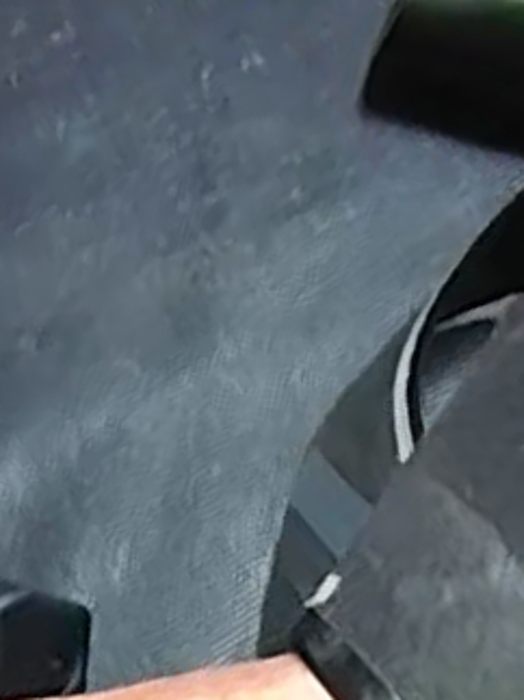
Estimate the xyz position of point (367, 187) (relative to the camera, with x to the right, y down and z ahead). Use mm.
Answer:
(31, -48, 394)

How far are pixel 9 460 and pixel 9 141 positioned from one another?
0.106m

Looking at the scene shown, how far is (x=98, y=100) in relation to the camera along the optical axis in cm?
41.4

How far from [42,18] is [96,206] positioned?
2.85 inches

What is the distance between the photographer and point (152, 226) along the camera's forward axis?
39.2 centimetres

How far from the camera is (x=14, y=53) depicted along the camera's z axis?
0.422 meters

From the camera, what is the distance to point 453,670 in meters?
0.163

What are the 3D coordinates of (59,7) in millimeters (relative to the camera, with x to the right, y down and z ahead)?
(-65, -109, 427)

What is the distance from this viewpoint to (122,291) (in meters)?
0.383

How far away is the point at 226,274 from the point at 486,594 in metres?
0.227

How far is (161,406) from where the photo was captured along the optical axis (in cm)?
36.7

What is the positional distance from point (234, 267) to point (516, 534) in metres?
0.224

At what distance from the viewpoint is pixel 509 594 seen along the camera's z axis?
0.166m

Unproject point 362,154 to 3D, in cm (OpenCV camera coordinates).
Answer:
(3.0, -5.9, 40.0)

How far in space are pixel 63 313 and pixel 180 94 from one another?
3.18 inches

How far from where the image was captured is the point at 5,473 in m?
0.356

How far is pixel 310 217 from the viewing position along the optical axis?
1.282 feet
